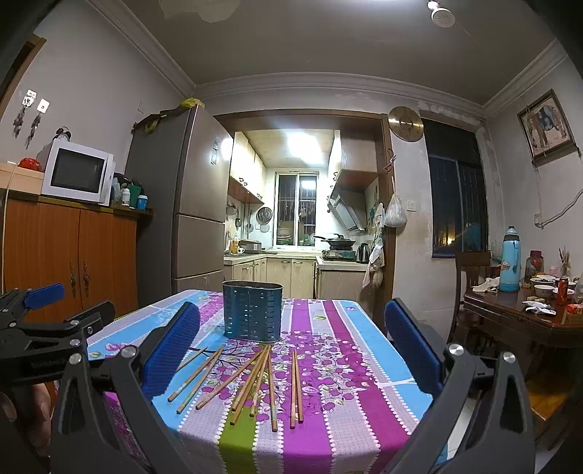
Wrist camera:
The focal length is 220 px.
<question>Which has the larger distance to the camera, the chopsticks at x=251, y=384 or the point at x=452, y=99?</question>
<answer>The point at x=452, y=99</answer>
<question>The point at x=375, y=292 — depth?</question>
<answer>187.4 cm</answer>
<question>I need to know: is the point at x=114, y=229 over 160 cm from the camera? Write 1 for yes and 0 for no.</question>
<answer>0</answer>
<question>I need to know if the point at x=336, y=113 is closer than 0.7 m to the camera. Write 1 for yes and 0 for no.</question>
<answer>0</answer>
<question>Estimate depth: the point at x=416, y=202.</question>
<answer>160.0 cm</answer>
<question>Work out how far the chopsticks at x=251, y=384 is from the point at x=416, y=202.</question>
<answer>176.3 cm</answer>
